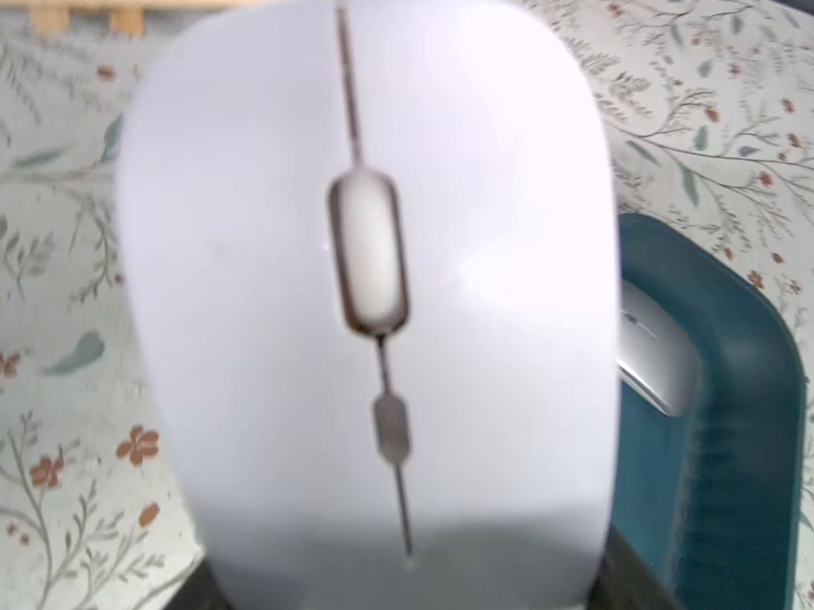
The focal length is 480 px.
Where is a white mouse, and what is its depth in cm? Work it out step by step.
Position in the image: (459, 209)
Endpoints: (148, 374), (618, 293)
Apparent size = sqrt((618 - 148)^2 + (374 - 293)^2) = 477 px
Actual size: about 5.3 cm
Depth = focal length * actual size / apparent size = 480 * 5.3 / 477 = 5.3 cm
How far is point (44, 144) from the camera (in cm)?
25.0
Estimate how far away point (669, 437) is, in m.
0.319
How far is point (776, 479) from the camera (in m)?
0.274
